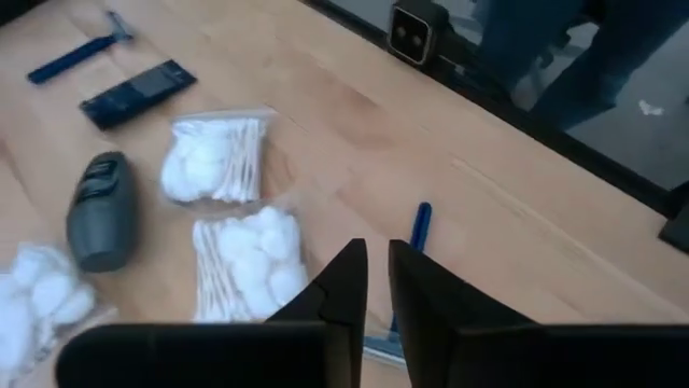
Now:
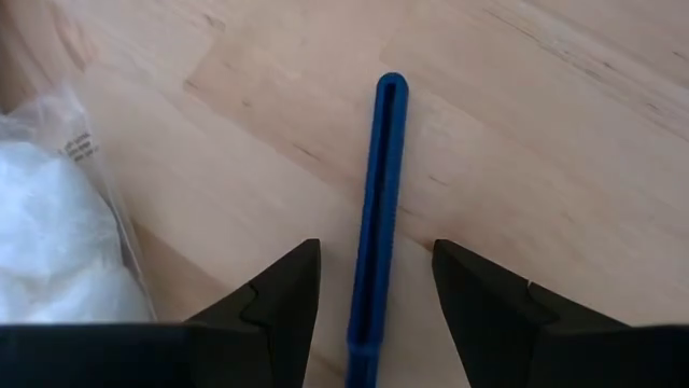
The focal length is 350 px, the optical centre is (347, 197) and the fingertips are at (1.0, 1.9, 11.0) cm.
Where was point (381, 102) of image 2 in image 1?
[420, 213]
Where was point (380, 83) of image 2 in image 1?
[420, 206]
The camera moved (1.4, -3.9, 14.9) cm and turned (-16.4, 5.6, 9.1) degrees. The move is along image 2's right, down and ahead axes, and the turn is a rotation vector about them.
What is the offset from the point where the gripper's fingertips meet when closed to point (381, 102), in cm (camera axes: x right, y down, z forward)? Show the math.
Match in image 1: (420, 213)
Lens distortion: small
With the camera's turn undone = (420, 213) rotated by (16.4, -5.6, -9.1) degrees = (380, 103)
Shift in x = 380 - 381 = -1 px, too small to triangulate
Depth by eye ≈ 11.0 cm
Right of the camera = (x - centre x) × depth / focal length = (381 - 347) × 11.0 / 350 = 1.1 cm
Down from the camera = (y - centre y) × depth / focal length = (102 - 197) × 11.0 / 350 = -3.0 cm
Offset = (right, down, depth) - fingertips = (1.1, -3.0, 11.0) - (1.0, 1.9, 11.0) = (0.1, -4.9, 0.0) cm
Between the fingers? no
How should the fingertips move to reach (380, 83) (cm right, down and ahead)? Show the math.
Match in image 1: (420, 206)
Lens distortion: small, but the parallax is too slight for a reliable depth
Depth by eye ≈ 11.1 cm
Right of the camera = (x - centre x) × depth / focal length = (380 - 347) × 11.1 / 350 = 1.0 cm
Down from the camera = (y - centre y) × depth / focal length = (83 - 197) × 11.1 / 350 = -3.6 cm
Offset = (right, down, depth) - fingertips = (1.0, -3.6, 11.1) - (1.0, 1.9, 11.0) = (0.0, -5.5, 0.1) cm
Between the fingers? no
